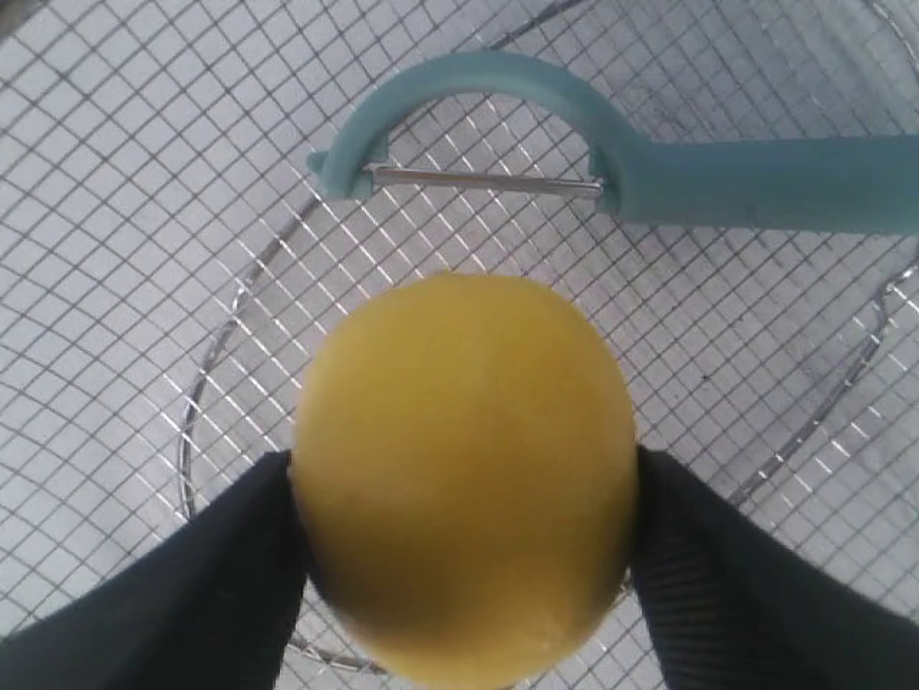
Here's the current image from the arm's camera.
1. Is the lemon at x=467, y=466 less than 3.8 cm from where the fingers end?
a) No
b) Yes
b) Yes
